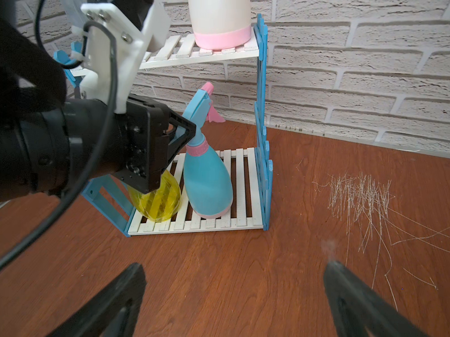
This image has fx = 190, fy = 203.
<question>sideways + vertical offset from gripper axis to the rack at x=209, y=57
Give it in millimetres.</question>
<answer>The sideways and vertical offset from the gripper's axis to the rack at x=209, y=57 is 40 mm left and 96 mm up.</answer>
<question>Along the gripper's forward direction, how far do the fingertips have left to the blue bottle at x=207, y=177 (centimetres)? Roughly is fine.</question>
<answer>Looks like 20 cm.</answer>
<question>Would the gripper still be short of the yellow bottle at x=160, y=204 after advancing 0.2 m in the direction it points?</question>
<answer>yes</answer>
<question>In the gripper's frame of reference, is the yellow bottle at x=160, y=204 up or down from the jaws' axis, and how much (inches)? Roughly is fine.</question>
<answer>It's 6 in down.</answer>
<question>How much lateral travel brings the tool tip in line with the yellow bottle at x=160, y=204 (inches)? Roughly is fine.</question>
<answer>Should be 6 in left.</answer>
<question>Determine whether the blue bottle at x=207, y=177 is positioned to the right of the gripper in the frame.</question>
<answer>no</answer>
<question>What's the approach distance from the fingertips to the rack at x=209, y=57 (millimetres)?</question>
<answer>245 mm ahead.</answer>
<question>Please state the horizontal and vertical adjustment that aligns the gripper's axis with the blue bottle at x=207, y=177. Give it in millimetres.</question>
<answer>The gripper should go 47 mm left and 64 mm down.</answer>
